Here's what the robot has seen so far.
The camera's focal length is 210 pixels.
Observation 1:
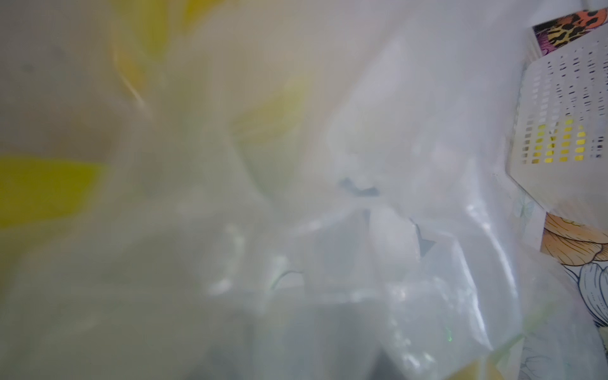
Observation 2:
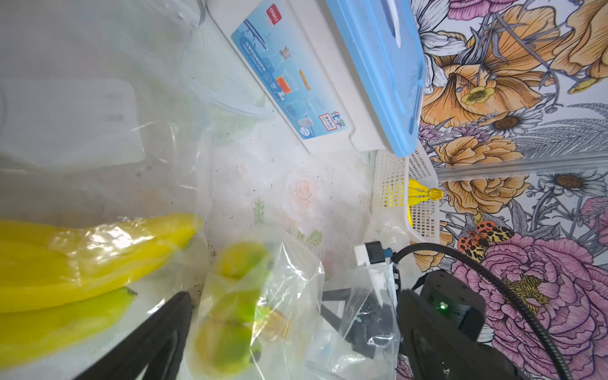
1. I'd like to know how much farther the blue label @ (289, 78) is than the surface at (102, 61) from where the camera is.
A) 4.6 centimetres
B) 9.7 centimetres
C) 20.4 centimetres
B
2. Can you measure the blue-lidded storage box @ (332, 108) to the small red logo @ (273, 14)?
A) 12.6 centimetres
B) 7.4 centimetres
A
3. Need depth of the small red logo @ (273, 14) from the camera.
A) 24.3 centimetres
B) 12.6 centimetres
A
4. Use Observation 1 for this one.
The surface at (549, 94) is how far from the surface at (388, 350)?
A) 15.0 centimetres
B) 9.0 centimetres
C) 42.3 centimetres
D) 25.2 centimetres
C
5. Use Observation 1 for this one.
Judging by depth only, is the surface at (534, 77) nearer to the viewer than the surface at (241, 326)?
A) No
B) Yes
A
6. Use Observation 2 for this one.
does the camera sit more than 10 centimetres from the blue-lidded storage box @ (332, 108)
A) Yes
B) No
A
